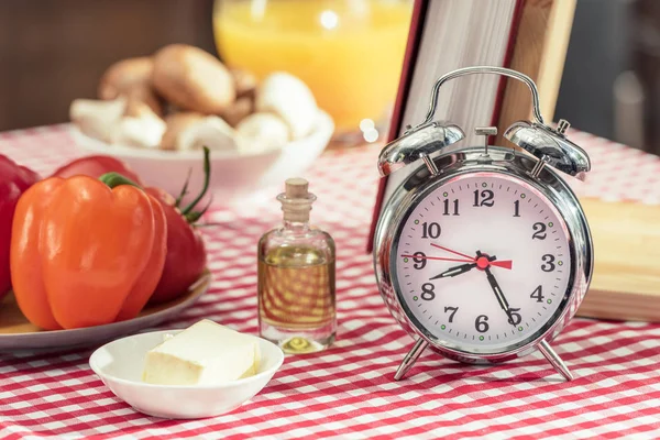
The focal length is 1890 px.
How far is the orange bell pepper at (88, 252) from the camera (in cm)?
104.7
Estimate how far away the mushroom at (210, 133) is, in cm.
129.6
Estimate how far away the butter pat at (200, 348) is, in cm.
97.4
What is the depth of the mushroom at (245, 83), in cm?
138.1
